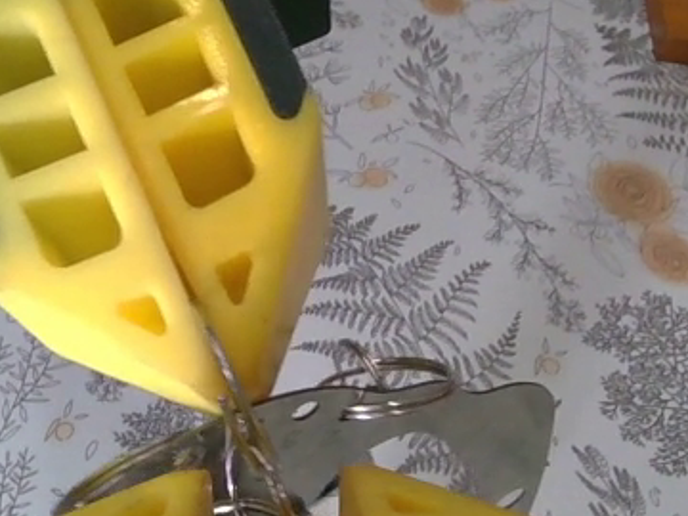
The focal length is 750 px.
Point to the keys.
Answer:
(494, 432)

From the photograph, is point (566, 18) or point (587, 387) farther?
point (566, 18)

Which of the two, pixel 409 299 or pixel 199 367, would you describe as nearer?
pixel 199 367

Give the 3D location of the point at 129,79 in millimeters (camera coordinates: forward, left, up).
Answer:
(96, 29, 24)

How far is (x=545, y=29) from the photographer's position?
1.532 ft

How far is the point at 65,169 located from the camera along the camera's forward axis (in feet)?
0.300

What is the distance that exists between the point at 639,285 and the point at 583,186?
0.061 m

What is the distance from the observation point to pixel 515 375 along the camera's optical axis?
0.324 meters

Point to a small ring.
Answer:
(402,379)

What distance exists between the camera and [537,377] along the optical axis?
325 millimetres

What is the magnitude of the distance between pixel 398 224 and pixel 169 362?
0.282 metres

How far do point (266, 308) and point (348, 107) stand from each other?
1.085ft

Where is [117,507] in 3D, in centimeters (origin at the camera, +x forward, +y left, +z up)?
(7.9, 2.4, -2.7)

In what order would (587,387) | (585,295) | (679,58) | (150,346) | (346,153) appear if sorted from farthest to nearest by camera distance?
(679,58) > (346,153) > (585,295) > (587,387) > (150,346)

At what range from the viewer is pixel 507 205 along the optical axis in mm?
380

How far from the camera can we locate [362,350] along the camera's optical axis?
313 mm

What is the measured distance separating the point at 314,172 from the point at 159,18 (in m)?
0.032

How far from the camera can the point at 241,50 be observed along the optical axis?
9.7 cm

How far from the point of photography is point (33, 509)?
0.275 metres
